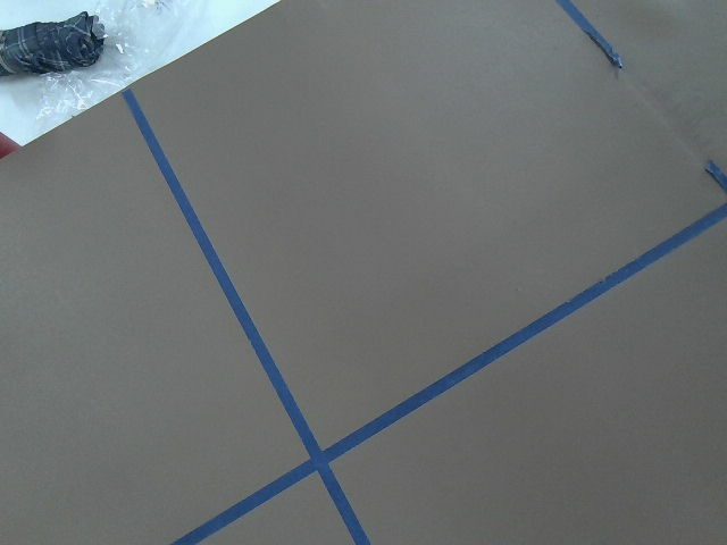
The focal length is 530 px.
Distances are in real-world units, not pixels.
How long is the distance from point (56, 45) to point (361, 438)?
562 mm

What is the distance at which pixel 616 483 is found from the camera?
38.9 cm

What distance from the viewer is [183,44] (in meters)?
0.639

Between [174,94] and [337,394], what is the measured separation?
1.075 feet

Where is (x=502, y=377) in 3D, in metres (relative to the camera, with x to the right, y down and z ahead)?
(0.109, 0.080, 0.415)

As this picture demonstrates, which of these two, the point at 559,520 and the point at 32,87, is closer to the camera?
the point at 559,520

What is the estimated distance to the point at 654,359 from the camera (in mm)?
408

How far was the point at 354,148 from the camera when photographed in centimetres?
47.9

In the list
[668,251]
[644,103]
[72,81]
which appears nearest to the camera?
[668,251]

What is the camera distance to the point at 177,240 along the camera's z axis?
472 mm

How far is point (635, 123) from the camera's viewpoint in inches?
18.10

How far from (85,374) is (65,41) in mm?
400

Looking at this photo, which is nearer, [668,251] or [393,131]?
[668,251]

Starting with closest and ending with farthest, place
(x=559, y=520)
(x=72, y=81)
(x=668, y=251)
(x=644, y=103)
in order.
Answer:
(x=559, y=520), (x=668, y=251), (x=644, y=103), (x=72, y=81)

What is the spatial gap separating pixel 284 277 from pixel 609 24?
1.242 feet

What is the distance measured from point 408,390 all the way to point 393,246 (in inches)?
4.73

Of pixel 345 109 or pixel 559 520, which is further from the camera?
pixel 345 109

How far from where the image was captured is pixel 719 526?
1.232ft

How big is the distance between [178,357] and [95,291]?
101mm

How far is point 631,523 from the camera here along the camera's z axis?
381mm

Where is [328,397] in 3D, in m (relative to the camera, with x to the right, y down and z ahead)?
(-0.028, 0.098, 0.424)

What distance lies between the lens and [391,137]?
1.568ft

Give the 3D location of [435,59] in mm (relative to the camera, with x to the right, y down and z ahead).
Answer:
(67, -202, 495)
